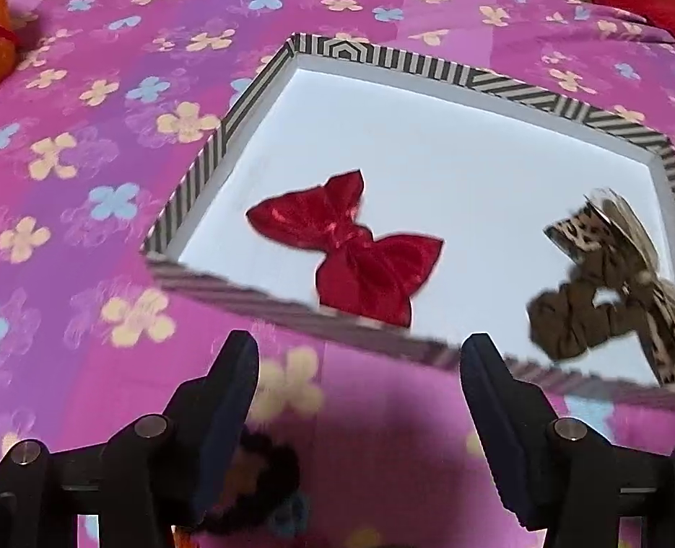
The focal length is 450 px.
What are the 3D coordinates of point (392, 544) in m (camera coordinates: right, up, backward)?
(0.023, -0.122, -0.172)

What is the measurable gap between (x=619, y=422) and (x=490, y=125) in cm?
23.4

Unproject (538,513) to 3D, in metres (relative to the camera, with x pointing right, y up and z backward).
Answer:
(0.035, -0.043, -0.065)

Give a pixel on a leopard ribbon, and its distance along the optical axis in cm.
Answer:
(615, 285), 21.7 cm

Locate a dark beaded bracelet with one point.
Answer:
(247, 487)

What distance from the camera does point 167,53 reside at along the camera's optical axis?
36.3 cm

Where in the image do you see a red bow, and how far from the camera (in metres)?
(349,244), 0.225 metres

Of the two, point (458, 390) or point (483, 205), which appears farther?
point (483, 205)

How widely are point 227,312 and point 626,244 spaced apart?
0.237 metres

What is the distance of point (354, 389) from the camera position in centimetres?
21.2

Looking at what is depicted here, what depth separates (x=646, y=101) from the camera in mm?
373

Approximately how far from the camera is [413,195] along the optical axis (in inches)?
10.85

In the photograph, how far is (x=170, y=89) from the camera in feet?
1.084

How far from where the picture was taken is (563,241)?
25.8 cm

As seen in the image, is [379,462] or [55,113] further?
[55,113]

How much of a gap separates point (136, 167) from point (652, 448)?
0.372 m

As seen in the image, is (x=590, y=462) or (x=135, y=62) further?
(x=135, y=62)

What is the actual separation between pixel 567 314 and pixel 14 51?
0.567 m

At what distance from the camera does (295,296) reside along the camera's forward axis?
23.5 cm

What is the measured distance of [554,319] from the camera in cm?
21.4
